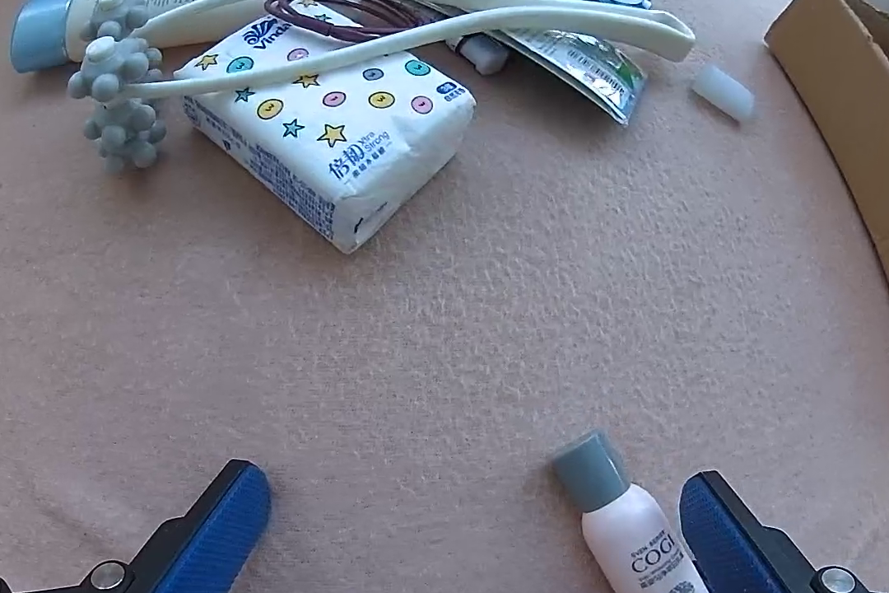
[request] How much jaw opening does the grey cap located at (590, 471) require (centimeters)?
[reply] approx. 1.5 cm
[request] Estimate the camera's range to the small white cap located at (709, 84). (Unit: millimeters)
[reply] approx. 194 mm
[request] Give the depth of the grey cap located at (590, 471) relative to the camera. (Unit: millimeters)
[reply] approx. 118 mm
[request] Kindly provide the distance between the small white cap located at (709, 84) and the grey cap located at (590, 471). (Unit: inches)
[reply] approx. 7.1 in
